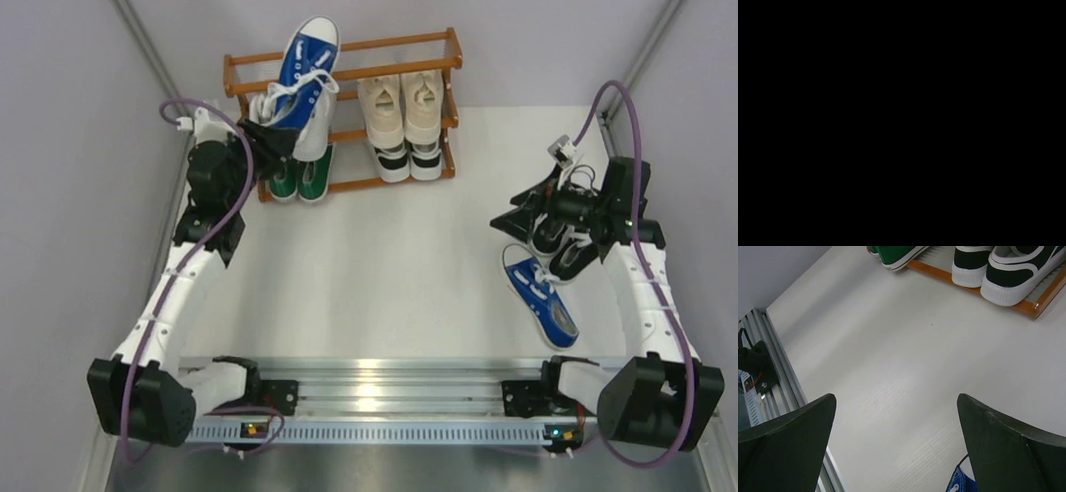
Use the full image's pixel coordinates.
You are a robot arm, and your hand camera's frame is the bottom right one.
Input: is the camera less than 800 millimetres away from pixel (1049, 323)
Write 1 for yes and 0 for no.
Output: 1
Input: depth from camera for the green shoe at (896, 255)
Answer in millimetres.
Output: 482 millimetres.
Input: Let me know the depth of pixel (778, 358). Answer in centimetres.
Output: 59.2 centimetres.
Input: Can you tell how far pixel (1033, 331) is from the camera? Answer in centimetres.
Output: 35.5 centimetres.
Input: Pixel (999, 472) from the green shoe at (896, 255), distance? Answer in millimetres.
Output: 507 millimetres.
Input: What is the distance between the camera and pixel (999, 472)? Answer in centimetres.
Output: 8.8 centimetres.
